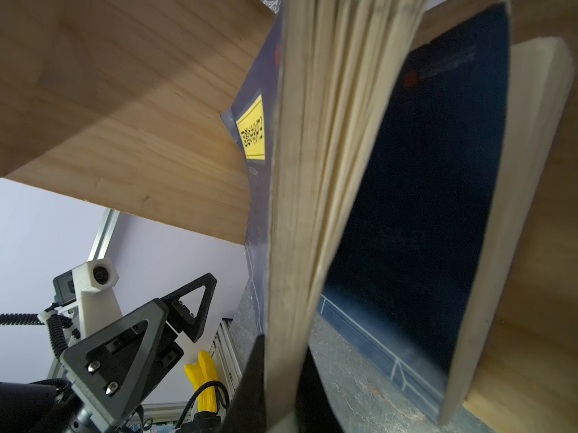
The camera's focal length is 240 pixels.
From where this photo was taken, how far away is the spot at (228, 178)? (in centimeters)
approximately 22.3 cm

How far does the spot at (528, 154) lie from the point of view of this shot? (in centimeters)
approximately 9.0 cm

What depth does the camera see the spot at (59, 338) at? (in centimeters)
approximately 23.0 cm

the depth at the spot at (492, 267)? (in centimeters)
approximately 9.3 cm

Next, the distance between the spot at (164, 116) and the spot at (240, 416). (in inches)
approximately 7.8 in

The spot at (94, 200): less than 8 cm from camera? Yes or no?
no

